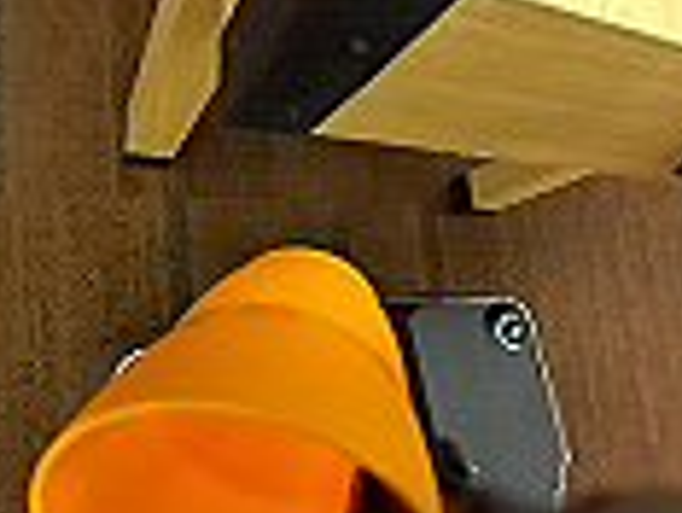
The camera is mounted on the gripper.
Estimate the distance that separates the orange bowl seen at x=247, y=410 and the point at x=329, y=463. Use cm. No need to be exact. 7cm
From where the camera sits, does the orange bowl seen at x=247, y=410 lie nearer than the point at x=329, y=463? yep
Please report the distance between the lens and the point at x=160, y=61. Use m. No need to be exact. 0.60m
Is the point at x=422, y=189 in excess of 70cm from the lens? yep
